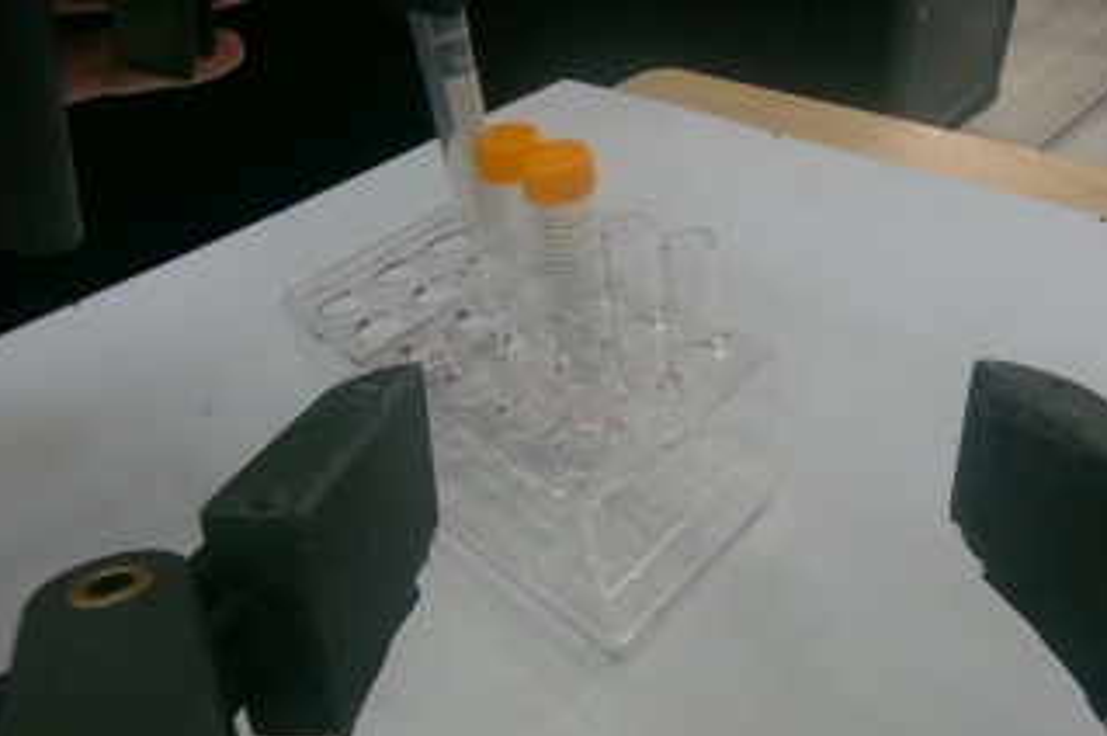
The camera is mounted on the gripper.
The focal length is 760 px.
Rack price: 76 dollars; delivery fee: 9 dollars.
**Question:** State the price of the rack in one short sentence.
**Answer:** The rack costs 76 dollars.

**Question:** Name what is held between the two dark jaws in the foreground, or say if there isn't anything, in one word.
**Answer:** Nothing

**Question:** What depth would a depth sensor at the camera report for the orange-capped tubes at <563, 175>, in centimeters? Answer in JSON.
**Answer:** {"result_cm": 20.9}

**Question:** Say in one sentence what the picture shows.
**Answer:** The picture shows a clear rack of tubes on a white table, seen between the open jaws of a dark gripper.

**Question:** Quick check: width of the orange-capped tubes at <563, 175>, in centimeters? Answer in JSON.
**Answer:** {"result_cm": 1.9}

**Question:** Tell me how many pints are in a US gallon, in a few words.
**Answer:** Eight pints

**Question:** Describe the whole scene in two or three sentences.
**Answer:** A clear plastic rack stands on a white tabletop, holding clear tubes, two of them with orange caps. Two dark gripper jaws reach in from the left and right in the foreground. A graduated tube is visible behind the capped ones, and a person's fingers show at the top left.

